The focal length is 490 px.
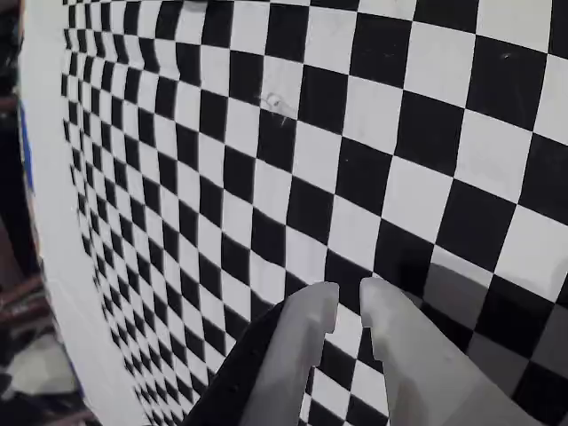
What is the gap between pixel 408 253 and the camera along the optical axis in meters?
0.15

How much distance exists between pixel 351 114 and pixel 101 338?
1.362 ft

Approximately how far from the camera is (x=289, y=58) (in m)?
0.16

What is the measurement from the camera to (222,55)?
18.6 centimetres

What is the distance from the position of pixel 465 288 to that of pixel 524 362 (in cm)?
3.0

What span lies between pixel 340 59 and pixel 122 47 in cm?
16.7

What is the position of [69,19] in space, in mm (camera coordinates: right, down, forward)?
(-198, -152, 309)

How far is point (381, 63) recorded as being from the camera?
136 mm

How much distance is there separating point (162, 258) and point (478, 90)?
0.701 feet

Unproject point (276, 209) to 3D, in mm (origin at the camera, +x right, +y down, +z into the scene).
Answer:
(-16, 0, 186)

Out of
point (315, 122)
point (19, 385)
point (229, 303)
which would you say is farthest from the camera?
point (19, 385)

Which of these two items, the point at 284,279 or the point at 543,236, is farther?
the point at 284,279

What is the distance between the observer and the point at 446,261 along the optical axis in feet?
0.45

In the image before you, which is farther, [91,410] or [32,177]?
[91,410]

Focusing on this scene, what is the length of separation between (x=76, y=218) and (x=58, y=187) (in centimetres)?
5.8

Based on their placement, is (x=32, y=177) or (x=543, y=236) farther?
(x=32, y=177)

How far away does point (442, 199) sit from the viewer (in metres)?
0.13

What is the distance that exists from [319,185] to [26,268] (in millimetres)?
792

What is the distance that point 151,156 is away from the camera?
0.817 feet

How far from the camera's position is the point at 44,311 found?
1197 millimetres

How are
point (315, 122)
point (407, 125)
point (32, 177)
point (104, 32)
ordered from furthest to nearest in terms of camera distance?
point (32, 177) > point (104, 32) > point (315, 122) > point (407, 125)

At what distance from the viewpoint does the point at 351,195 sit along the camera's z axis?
0.518ft

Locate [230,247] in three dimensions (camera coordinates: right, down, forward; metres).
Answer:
(-0.040, 0.017, 0.216)
